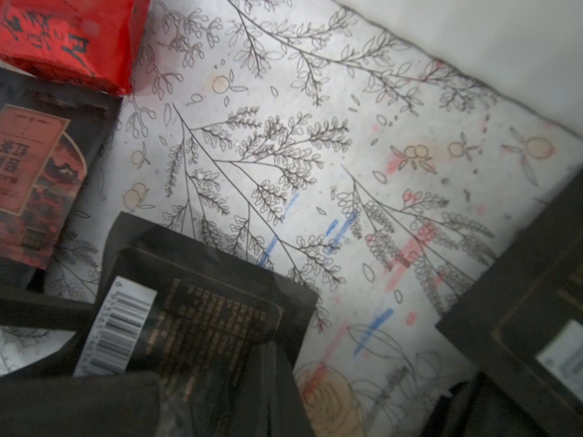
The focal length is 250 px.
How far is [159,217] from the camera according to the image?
0.368 feet

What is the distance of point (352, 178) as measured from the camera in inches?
4.21

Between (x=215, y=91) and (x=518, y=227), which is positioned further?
(x=215, y=91)

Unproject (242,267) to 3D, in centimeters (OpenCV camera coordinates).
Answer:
(-2.1, 1.9, 10.1)

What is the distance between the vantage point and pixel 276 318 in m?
0.096

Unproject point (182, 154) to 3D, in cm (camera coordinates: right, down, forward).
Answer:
(-5.4, -2.9, 11.6)

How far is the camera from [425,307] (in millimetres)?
97

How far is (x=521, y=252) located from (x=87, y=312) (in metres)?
0.160

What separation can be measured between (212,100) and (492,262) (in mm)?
134

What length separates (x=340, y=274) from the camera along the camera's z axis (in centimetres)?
10.1

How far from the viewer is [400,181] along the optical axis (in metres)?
0.105

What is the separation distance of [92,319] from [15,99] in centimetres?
12.4

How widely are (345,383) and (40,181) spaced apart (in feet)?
0.524

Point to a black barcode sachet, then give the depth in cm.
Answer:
[193,302], 9.0 cm

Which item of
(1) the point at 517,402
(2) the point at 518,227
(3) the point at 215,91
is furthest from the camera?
(3) the point at 215,91

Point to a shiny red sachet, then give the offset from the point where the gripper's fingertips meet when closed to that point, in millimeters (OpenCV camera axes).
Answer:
(61, 37), offset (-96, -128, 7)

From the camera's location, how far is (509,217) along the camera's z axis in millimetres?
99

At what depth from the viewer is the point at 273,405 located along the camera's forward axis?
0.211 ft

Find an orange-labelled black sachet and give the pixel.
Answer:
[4, 178]

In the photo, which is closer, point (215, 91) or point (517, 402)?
point (517, 402)
